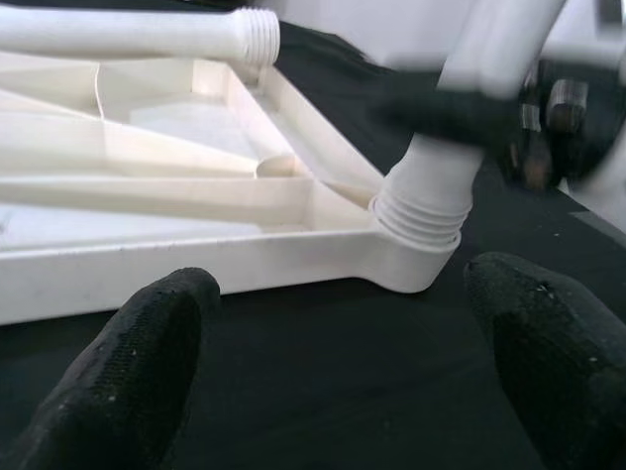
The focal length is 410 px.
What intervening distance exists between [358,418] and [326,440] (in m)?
0.018

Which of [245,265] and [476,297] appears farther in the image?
[245,265]

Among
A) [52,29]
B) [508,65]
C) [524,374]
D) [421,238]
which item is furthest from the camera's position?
[52,29]

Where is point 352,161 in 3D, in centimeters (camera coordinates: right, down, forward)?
(3.0, -5.6, 30.4)

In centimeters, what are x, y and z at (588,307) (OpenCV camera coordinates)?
(4.6, 1.2, 6.6)

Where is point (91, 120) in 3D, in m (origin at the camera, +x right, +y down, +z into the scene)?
(-0.132, -0.068, 0.239)

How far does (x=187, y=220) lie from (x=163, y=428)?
0.566ft

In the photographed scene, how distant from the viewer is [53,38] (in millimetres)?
314

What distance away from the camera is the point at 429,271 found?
0.229 meters

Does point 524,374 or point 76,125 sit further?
point 76,125

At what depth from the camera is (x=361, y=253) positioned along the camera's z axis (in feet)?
0.735

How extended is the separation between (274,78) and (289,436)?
14.65 inches

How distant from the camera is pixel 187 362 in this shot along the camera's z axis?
79 mm

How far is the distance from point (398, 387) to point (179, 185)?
6.07 inches

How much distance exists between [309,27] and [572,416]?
0.932 meters

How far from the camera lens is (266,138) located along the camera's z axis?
315 millimetres

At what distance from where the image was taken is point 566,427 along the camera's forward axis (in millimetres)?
65

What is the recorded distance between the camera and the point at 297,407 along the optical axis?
0.169 m

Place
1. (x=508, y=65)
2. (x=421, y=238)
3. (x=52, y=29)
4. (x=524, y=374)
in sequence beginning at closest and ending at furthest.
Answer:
(x=524, y=374)
(x=508, y=65)
(x=421, y=238)
(x=52, y=29)

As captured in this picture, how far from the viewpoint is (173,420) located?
73 mm

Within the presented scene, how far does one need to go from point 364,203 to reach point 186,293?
0.181 meters

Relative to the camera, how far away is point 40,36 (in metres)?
0.310

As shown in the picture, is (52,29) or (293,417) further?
(52,29)
